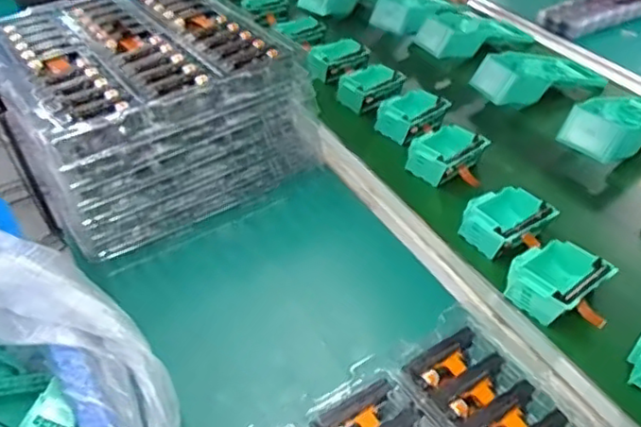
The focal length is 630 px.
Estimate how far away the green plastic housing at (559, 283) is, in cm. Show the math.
Opposite edges: (519, 309), (583, 249)
True size: about 8.2 cm
Size in pixels = sqrt((583 - 519)^2 + (309 - 249)^2) = 88 px
Depth = focal length * true size / size in pixels = 630 * 8.2 / 88 = 58.7 cm
